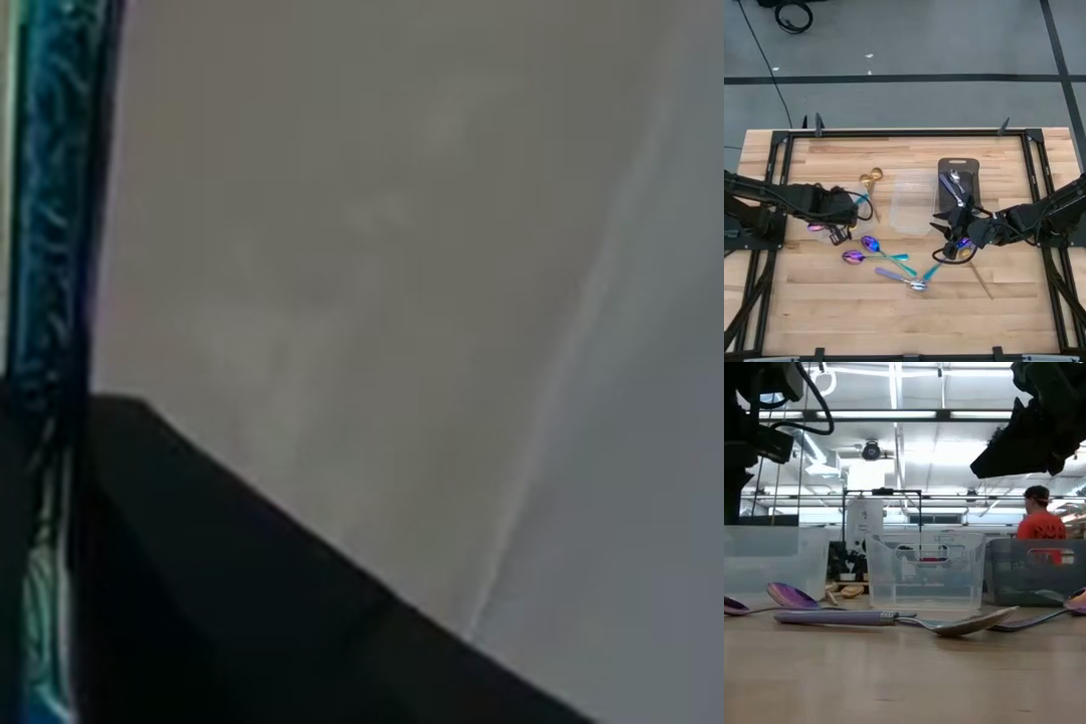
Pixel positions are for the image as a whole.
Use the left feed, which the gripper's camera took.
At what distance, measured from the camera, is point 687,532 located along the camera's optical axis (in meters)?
0.199

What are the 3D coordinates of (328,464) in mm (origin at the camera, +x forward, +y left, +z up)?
(194, 5, -12)

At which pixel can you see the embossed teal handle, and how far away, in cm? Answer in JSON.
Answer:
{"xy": [55, 318], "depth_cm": 9.9}

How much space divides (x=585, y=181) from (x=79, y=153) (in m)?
0.103

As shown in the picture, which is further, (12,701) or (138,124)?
(138,124)

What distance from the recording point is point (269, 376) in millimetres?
191

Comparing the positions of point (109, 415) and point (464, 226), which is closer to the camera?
point (109, 415)

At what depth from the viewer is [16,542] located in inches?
3.18

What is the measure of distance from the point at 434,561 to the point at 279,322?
3.4 centimetres

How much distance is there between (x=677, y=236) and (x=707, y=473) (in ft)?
0.091

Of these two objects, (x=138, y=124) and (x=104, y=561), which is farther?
(x=138, y=124)

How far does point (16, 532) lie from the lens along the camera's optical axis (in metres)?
0.082

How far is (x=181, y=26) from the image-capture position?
0.182 m

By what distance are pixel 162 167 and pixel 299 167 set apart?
16 mm

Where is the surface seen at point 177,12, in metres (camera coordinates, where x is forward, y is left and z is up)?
(0.181, 0.021, 0.040)

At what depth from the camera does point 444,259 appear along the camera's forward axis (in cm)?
19.0

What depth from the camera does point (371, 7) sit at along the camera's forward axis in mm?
183

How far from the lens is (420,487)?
19.5 centimetres
